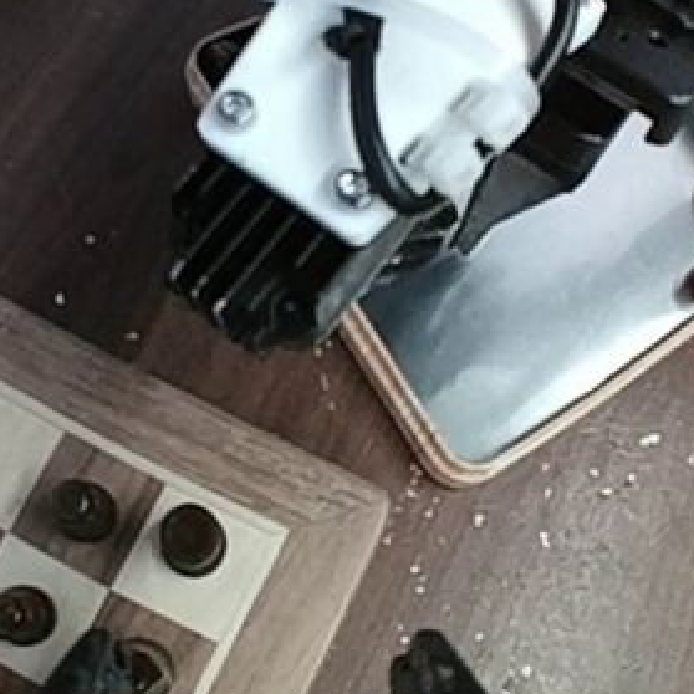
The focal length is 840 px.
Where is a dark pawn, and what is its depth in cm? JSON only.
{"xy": [190, 533], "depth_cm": 19.5}
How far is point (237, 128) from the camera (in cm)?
13.9
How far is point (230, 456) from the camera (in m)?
0.209
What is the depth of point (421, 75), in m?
0.134
